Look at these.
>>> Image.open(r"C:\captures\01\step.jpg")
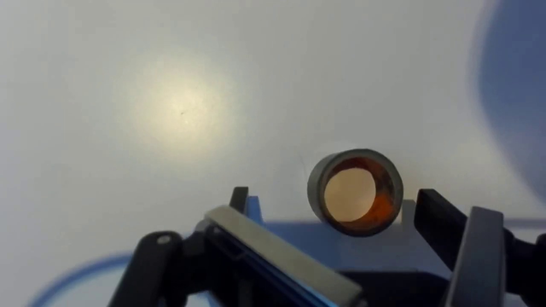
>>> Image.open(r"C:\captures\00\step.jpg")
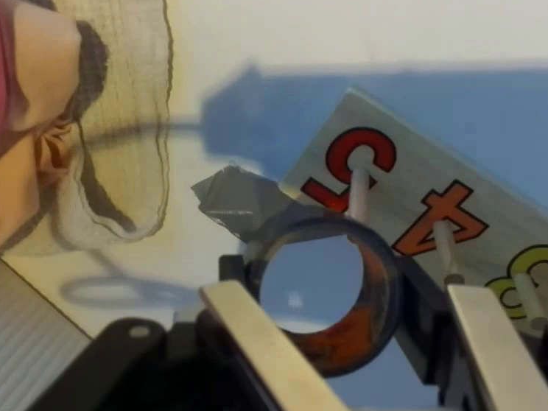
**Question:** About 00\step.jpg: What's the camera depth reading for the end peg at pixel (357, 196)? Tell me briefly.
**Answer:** It's about 22.1 centimeters away.

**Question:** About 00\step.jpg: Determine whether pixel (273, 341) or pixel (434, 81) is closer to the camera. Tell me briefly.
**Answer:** Should be pixel (273, 341).

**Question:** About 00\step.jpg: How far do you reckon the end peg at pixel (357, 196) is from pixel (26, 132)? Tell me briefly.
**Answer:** Best guess: 14.5 centimeters.

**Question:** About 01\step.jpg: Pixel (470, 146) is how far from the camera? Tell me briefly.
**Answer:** 19.4 centimeters or so.

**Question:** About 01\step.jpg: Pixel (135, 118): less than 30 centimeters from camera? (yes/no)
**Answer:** Yes

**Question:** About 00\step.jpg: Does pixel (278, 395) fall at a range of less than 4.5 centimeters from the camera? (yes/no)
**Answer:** No

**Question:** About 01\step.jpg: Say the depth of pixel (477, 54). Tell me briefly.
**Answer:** 19.7 centimeters.

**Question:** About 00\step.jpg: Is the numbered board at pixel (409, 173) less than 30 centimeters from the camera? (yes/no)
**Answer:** Yes

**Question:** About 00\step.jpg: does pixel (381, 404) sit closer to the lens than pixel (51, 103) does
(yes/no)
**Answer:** No

